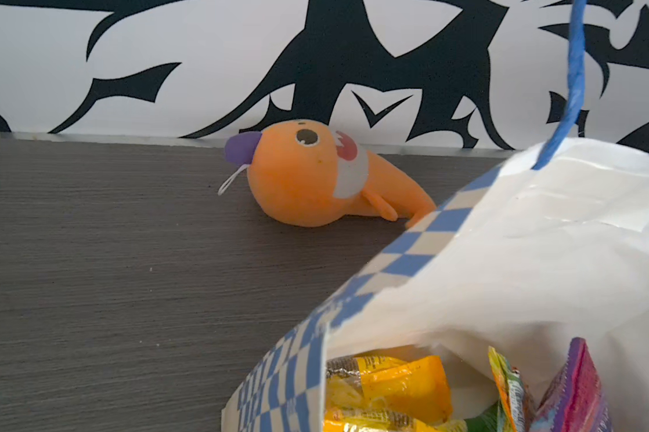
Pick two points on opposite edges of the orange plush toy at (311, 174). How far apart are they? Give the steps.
Actual span ≈ 20.8 cm
Edges: (230, 162), (424, 191)
Apparent span = √((424 - 230)² + (191 - 162)²) = 196 px
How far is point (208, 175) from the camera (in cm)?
45.7
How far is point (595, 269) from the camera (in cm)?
21.4
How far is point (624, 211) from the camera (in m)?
0.180
